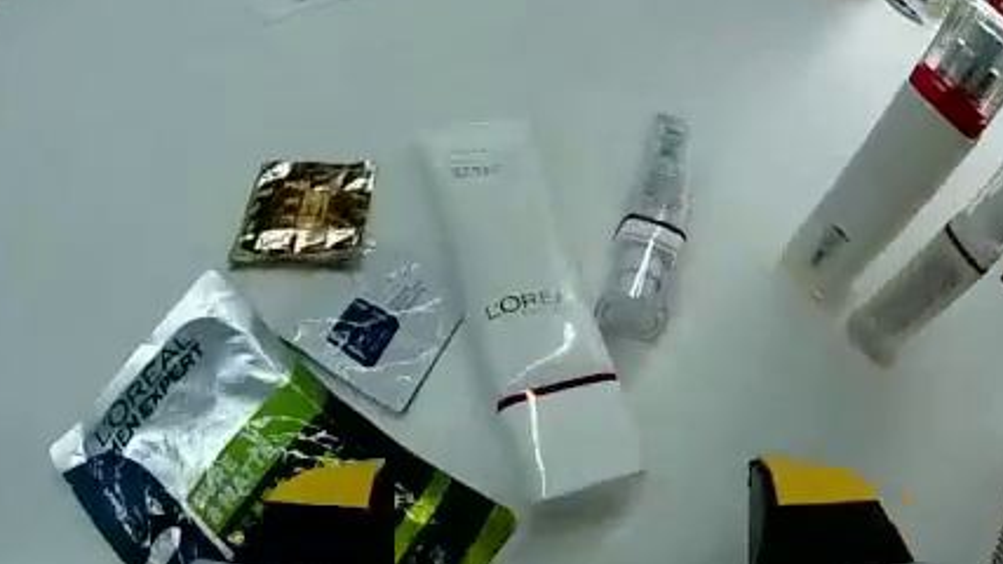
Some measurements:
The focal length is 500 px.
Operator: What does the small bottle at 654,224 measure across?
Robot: 2.8 cm
